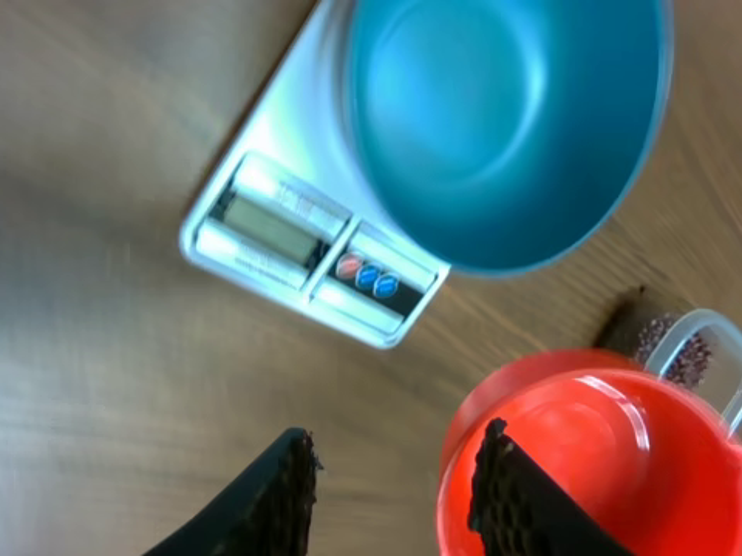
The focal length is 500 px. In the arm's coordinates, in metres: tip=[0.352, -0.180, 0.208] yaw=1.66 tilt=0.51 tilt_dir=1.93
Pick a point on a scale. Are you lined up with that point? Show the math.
Scale: at (289, 230)
Where the gripper would land: (222, 235)
Error right in the picture ≈ 0.034 m
Error up in the picture ≈ 0.000 m
Picture right, in the arm's axes = (cos(yaw), sin(yaw)) = (cos(1.66), sin(1.66)) = (-0.089, 0.996)
Picture up, in the arm's axes = (-sin(yaw), cos(yaw)) = (-0.996, -0.089)
Move = error right * picture right + error up * picture up = 0.034 * (-0.089, 0.996) + 0.000 * (-0.996, -0.089) = (-0.003, 0.034) m
Goal = tip + move = (0.352, -0.180) + (-0.003, 0.034) = (0.349, -0.146) m
Distance to move = sqrt((-0.003)^2 + 0.034^2) = 0.034 m
Lined up (within 0.02 m)? 0.034 >= 0.02, so no
